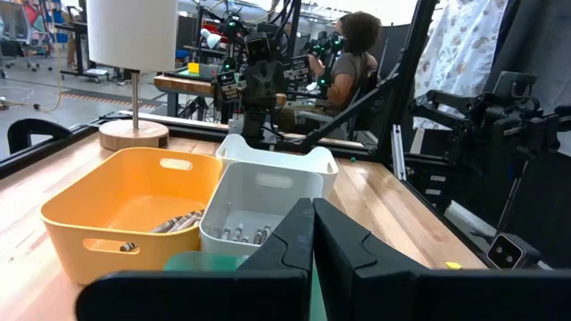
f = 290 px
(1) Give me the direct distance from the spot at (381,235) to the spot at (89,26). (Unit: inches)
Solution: Around 25.0in, point to point.
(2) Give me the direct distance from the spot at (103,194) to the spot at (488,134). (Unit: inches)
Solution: Around 35.5in, point to point.
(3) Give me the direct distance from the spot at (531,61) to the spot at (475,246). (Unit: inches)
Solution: Around 80.1in, point to point.
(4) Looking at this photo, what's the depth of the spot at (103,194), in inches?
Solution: About 14.6in.
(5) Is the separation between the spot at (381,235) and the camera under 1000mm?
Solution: Yes
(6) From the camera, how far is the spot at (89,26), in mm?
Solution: The spot at (89,26) sits about 525mm away.
